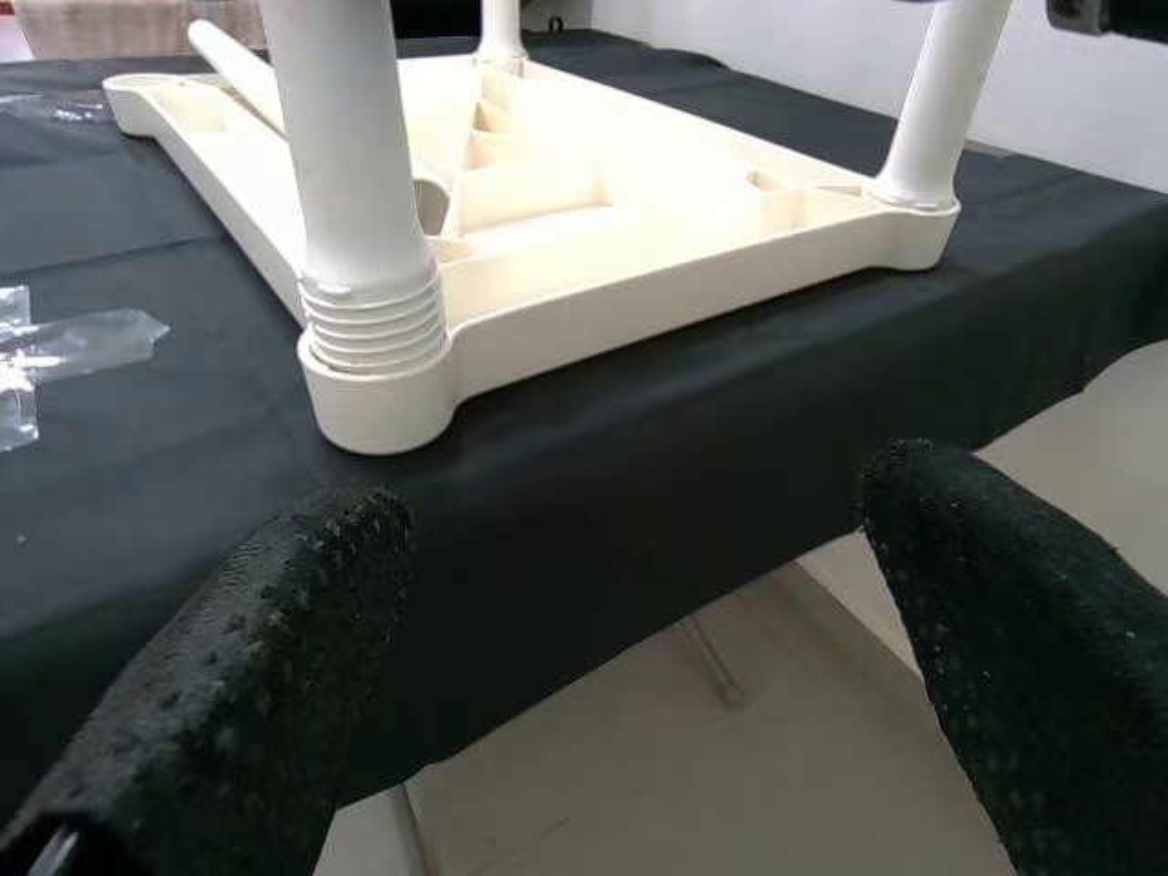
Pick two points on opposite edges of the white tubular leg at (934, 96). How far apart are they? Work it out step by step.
Actual span ≈ 3.5 cm
Edges: (910, 90), (975, 108)
Span in the image = √((975 - 910)² + (108 - 90)²) = 67 px
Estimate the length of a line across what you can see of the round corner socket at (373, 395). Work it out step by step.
Actual span ≈ 5.5 cm
Edges: (309, 391), (457, 401)
Span in the image = √((457 - 309)² + (401 - 391)²) = 148 px
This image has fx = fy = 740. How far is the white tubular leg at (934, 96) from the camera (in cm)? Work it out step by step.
Distance = focal length × actual span / span in the image = 740 × 3.5 / 67 = 38.7 cm
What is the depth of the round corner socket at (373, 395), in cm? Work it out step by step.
Distance = focal length × actual span / span in the image = 740 × 5.5 / 148 = 27.5 cm
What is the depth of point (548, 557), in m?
0.296
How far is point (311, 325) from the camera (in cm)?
27.5
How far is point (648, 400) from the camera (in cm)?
31.9
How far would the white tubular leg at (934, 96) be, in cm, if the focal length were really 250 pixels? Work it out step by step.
Distance = focal length × actual span / span in the image = 250 × 3.5 / 67 = 13.1 cm
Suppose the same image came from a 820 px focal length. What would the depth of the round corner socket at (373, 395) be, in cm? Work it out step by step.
Distance = focal length × actual span / span in the image = 820 × 5.5 / 148 = 30.5 cm
